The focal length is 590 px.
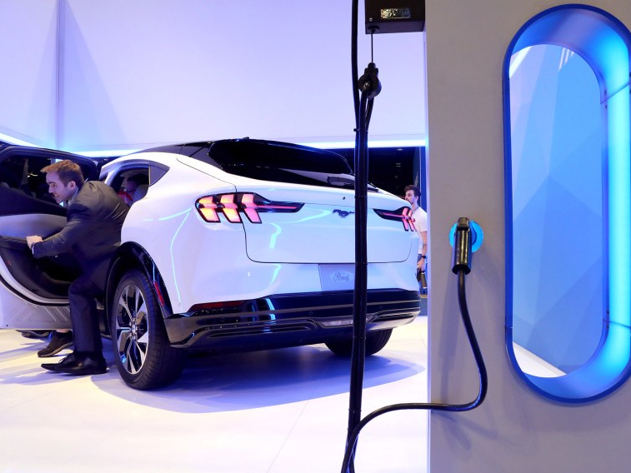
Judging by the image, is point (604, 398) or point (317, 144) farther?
point (317, 144)

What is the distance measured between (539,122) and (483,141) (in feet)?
9.48

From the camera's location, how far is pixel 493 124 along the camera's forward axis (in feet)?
5.05

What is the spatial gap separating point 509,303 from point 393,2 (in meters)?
0.84

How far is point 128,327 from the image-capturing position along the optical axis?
11.2 ft

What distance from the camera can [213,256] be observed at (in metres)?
2.86

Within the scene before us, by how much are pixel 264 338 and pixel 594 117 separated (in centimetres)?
206

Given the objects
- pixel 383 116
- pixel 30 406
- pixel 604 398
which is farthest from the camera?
pixel 383 116

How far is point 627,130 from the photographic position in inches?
62.4

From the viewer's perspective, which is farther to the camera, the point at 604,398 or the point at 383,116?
the point at 383,116

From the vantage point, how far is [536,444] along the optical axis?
152 centimetres

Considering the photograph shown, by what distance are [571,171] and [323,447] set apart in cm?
224

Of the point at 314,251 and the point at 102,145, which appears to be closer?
the point at 314,251

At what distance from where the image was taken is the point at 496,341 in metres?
1.53

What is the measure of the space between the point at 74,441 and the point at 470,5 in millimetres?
2145

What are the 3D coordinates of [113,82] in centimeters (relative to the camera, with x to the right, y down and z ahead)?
(-303, -232, 883)

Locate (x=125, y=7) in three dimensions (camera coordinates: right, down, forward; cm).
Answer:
(-284, -344, 879)

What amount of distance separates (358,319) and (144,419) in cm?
160

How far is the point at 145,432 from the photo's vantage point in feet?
8.21

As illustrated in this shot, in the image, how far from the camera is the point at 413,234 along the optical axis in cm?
372

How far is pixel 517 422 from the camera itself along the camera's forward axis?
152 cm

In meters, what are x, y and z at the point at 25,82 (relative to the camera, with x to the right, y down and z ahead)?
(-4.18, -2.22, 8.42)

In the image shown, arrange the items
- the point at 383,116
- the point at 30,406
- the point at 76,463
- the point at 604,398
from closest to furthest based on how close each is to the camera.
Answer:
the point at 604,398
the point at 76,463
the point at 30,406
the point at 383,116
